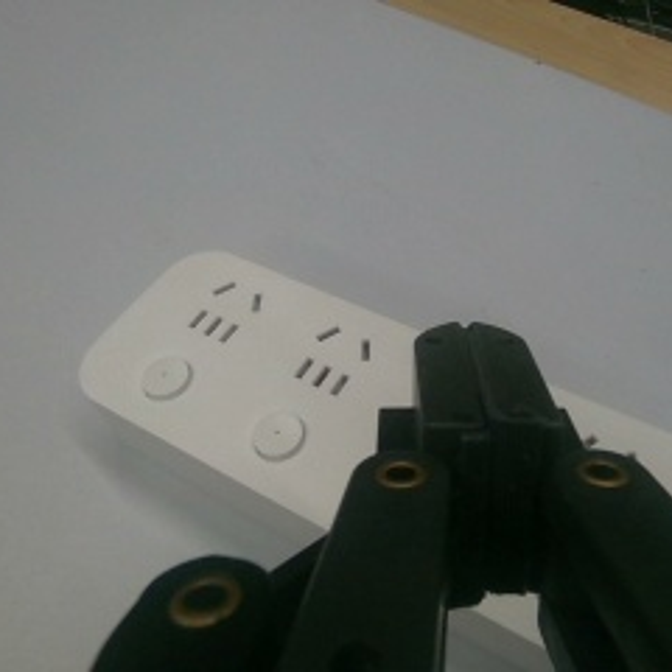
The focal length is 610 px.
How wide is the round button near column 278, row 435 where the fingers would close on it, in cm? 1.4 centimeters
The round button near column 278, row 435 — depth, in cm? 17.0 centimeters
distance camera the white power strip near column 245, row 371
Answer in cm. 18.5 centimeters
